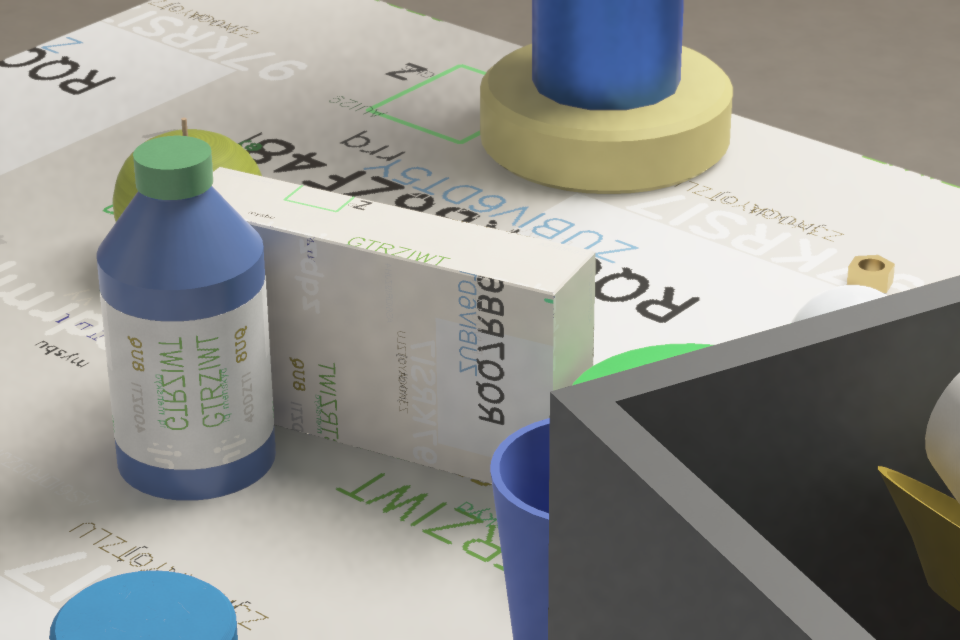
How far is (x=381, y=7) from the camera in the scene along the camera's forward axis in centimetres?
140.3

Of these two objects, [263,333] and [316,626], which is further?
[263,333]

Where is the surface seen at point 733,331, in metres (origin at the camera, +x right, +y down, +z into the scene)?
(0.114, 0.005, 1.067)

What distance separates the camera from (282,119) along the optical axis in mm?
1267

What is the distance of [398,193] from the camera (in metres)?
1.19

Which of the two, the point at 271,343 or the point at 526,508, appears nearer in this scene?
the point at 526,508

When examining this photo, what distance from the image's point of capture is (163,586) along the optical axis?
2.432 feet

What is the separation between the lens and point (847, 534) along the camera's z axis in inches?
30.00

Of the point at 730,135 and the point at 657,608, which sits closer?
the point at 657,608

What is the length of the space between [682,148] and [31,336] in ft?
1.11

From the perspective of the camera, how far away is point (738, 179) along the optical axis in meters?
1.20

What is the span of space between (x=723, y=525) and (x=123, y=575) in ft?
0.69

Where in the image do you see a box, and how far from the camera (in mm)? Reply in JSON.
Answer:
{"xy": [412, 323], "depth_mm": 941}

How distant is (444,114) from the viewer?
4.170 feet

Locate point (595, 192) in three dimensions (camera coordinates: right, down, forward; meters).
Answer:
(0.058, -0.064, 1.186)

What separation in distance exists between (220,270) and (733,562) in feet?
1.13

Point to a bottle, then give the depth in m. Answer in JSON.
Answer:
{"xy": [186, 331], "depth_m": 0.914}

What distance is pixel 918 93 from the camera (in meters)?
3.00

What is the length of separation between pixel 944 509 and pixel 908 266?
0.38 metres
